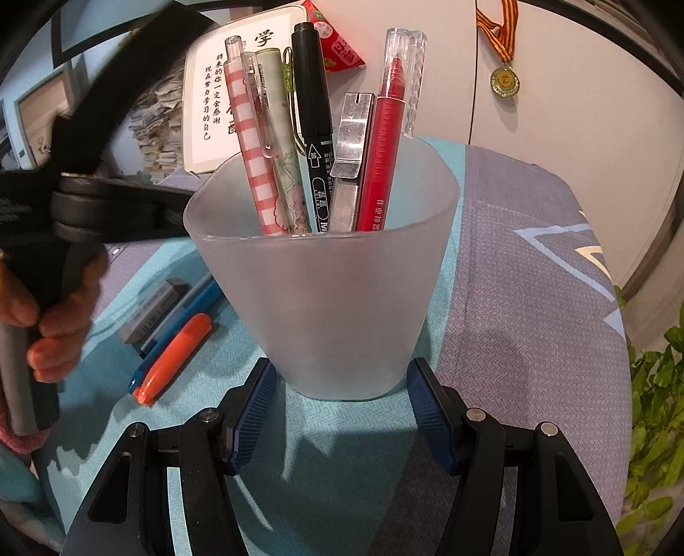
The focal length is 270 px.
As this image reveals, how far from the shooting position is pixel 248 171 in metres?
0.081

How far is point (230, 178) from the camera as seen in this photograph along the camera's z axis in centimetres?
8.1

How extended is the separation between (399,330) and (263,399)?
2.40 inches

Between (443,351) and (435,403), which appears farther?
(443,351)

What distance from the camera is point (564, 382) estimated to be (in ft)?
0.332

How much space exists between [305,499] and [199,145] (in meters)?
0.398

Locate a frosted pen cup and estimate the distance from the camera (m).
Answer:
(327, 301), 0.060 m

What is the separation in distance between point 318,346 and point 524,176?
33.2cm

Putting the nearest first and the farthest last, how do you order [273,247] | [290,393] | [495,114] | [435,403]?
[273,247] < [435,403] < [290,393] < [495,114]

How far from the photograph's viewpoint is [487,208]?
8.21 inches

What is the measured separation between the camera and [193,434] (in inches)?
2.33

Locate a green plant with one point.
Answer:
(656, 452)

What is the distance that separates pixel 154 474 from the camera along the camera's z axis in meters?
0.046

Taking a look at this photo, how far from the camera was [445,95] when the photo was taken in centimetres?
41.3

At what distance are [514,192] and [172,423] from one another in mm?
342

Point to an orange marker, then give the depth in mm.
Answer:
(175, 357), 124 mm

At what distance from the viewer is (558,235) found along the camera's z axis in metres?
0.180

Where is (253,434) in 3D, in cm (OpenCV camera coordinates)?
(-3.1, 5.3, 7.7)

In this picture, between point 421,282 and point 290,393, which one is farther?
point 290,393

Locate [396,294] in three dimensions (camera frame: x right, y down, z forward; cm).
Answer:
(1.3, 0.4, 6.3)
